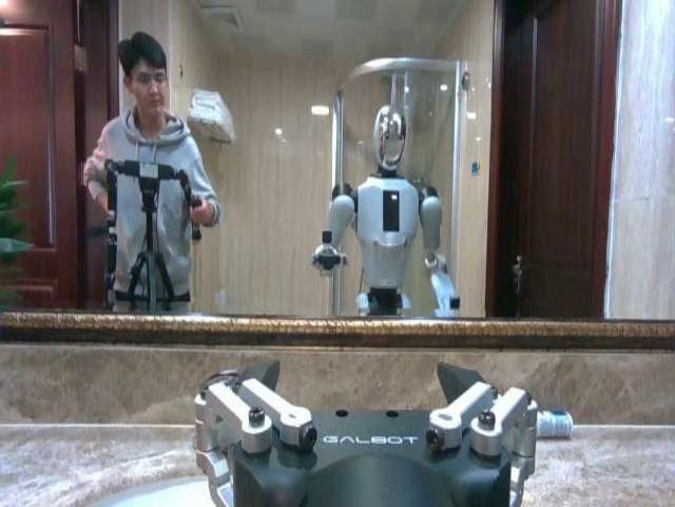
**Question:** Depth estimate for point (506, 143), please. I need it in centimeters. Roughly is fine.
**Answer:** 98 centimeters.

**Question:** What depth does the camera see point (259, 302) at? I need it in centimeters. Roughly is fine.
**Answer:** 136 centimeters.

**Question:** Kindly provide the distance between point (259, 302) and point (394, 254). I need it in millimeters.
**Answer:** 737 millimeters.

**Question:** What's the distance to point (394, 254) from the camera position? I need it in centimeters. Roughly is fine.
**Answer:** 81 centimeters.

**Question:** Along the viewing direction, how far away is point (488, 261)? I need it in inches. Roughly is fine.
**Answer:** 40 inches.

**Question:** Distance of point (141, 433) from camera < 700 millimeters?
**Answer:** Yes.

